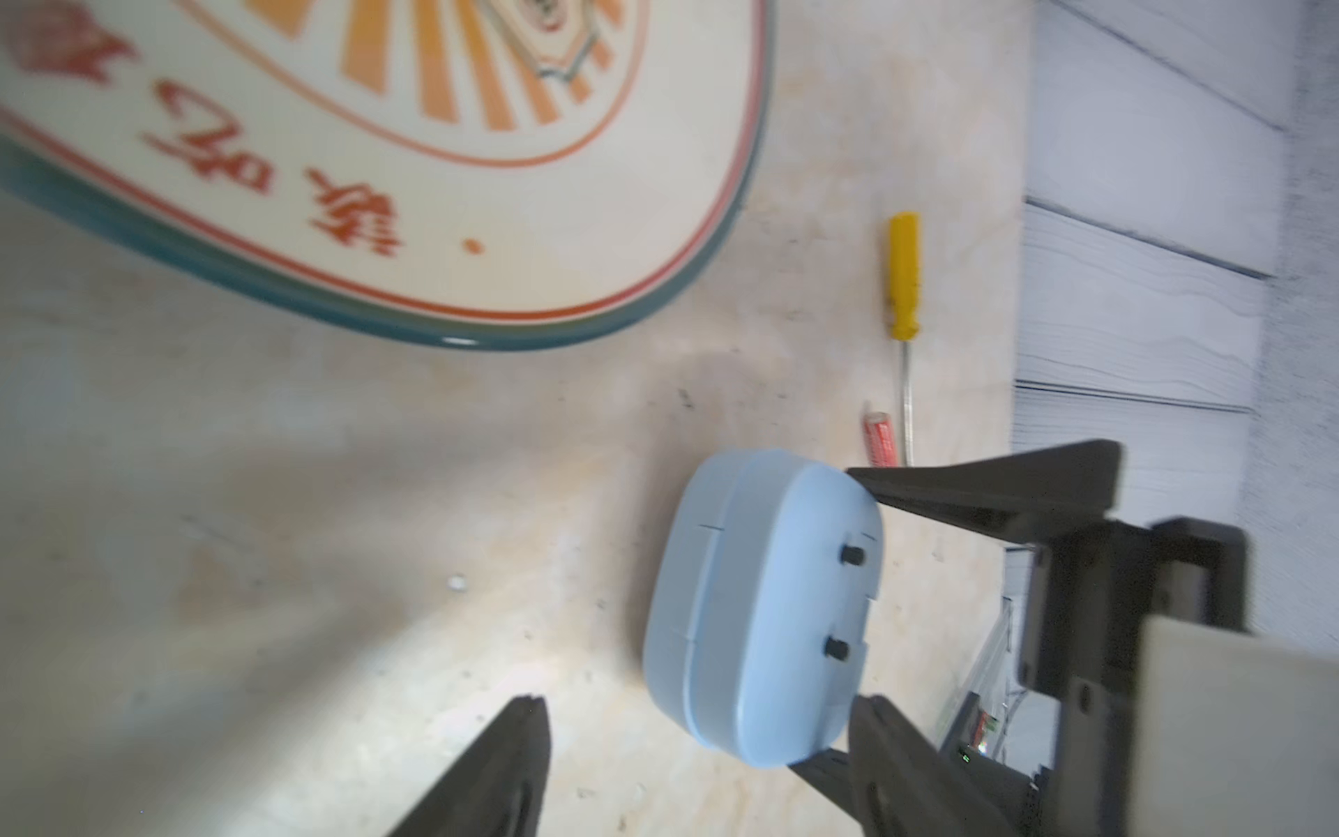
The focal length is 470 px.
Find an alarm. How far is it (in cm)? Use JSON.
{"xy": [761, 602], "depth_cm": 12.7}
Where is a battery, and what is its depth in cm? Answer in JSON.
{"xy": [879, 438], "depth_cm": 26.7}
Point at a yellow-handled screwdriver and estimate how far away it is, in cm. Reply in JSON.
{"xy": [904, 276], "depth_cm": 27.0}
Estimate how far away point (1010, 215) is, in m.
0.51
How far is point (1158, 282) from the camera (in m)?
0.52
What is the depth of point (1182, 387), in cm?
52.5
